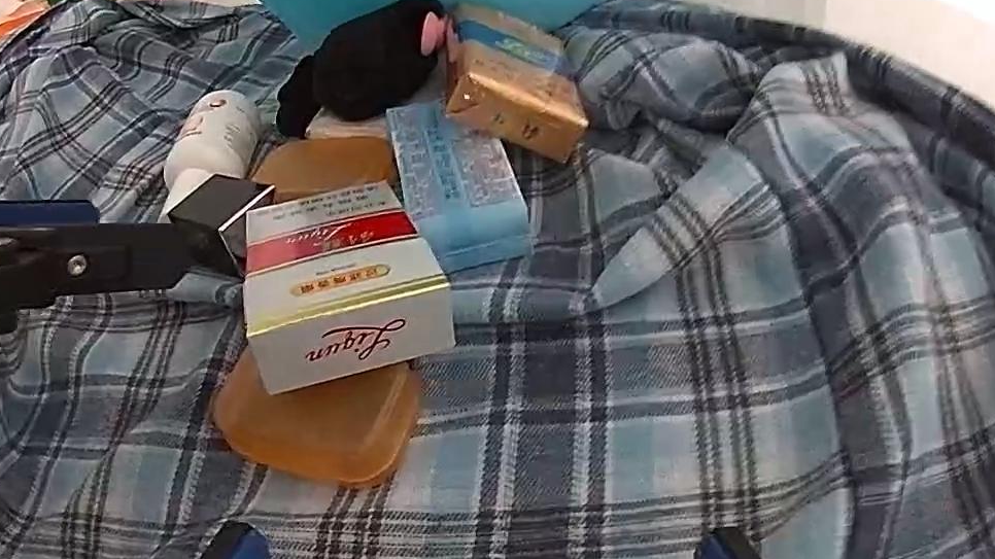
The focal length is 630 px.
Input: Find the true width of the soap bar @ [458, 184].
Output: roughly 41 millimetres
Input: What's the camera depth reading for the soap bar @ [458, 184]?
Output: roughly 218 millimetres
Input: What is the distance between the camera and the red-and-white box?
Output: roughly 166 millimetres
